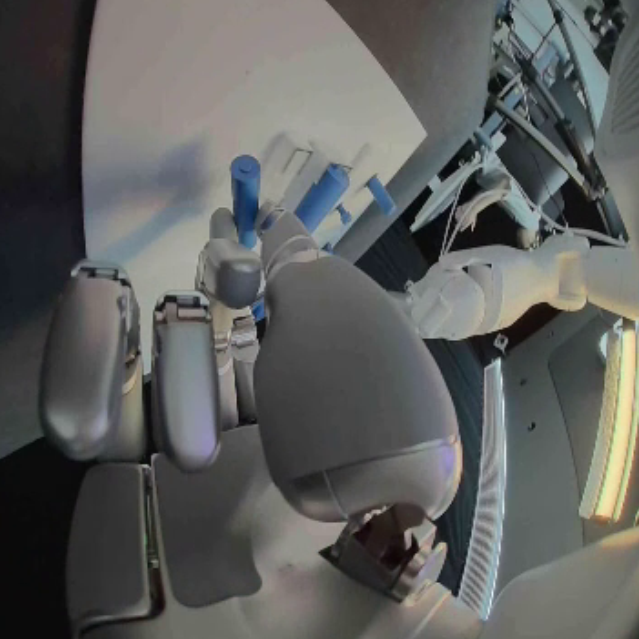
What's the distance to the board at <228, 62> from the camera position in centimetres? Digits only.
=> 7.3
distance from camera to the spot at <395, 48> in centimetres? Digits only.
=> 13.0
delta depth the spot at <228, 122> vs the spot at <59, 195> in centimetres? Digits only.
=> 3.9
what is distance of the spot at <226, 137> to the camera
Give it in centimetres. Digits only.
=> 10.5
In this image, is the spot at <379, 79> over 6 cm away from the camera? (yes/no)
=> yes
